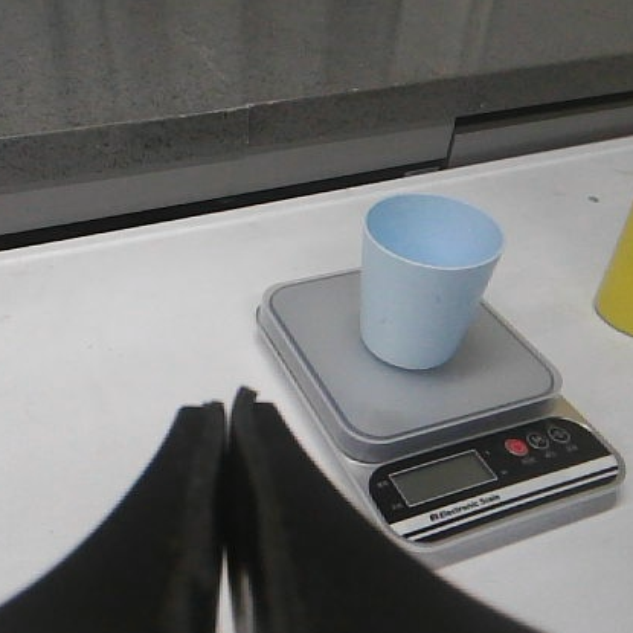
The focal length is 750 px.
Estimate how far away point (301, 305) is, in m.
0.485
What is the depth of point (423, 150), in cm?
70.4
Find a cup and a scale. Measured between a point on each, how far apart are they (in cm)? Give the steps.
Cup: pixel (432, 246), depth ≈ 44.1 cm
Scale: pixel (465, 455), depth ≈ 41.0 cm
Difference across the image ≈ 11.6 cm
Depth difference = 44.1 - 41.0 = 3.1 cm
Straight-line distance = sqrt(difference across the image^2 + depth difference^2) = sqrt(11.6^2 + 3.1^2) = 12.0 cm
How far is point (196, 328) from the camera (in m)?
0.520
